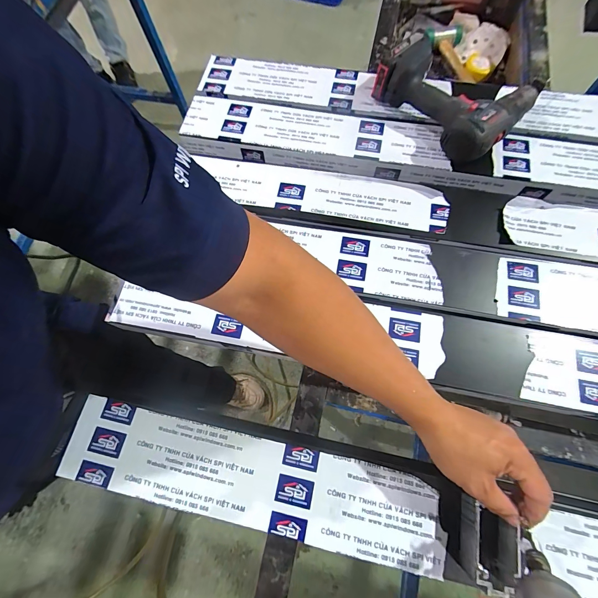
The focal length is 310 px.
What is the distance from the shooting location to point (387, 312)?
0.444 meters

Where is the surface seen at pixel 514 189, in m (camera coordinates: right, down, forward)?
(0.369, -0.188, 0.528)

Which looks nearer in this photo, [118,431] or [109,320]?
[118,431]

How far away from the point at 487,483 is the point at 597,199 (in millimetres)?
517

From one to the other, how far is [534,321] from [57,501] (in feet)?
5.383

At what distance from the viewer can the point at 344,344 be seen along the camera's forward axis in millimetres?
283

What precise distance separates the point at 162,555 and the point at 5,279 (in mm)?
1331

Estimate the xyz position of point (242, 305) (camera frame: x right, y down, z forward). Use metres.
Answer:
(-0.050, 0.006, 0.275)

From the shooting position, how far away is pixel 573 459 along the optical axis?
1.382 feet

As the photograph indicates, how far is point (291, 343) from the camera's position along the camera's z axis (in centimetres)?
29.2

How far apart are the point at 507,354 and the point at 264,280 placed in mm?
364

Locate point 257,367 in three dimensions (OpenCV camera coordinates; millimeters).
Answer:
(-175, 290, 1306)

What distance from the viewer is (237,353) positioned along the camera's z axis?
52.53 inches

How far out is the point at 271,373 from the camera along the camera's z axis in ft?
4.250

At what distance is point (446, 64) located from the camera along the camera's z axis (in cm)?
82.3

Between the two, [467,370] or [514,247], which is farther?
[514,247]

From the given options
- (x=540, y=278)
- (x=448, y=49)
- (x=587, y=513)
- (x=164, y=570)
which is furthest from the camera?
(x=164, y=570)

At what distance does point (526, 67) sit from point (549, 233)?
1.513ft

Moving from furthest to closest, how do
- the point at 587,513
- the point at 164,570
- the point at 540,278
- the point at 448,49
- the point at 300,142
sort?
1. the point at 164,570
2. the point at 448,49
3. the point at 300,142
4. the point at 540,278
5. the point at 587,513

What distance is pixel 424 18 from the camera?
0.914 metres

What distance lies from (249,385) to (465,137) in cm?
108.8

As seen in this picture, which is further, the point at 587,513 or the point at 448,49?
the point at 448,49

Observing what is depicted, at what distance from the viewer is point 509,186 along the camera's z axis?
1.731 ft
